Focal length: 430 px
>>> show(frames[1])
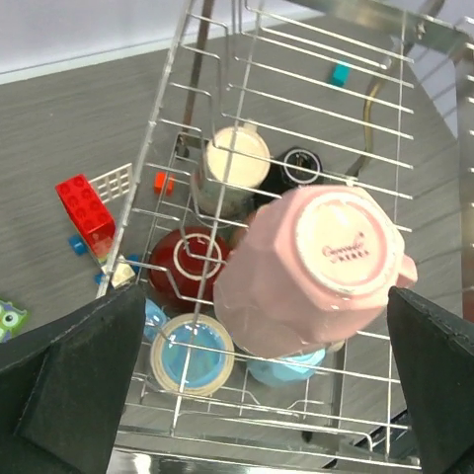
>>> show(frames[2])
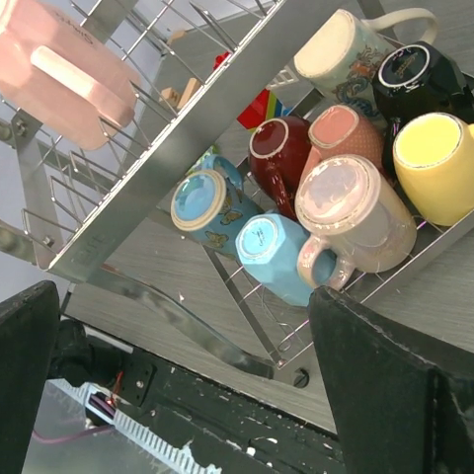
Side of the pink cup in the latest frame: left.
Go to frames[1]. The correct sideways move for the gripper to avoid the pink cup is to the left.
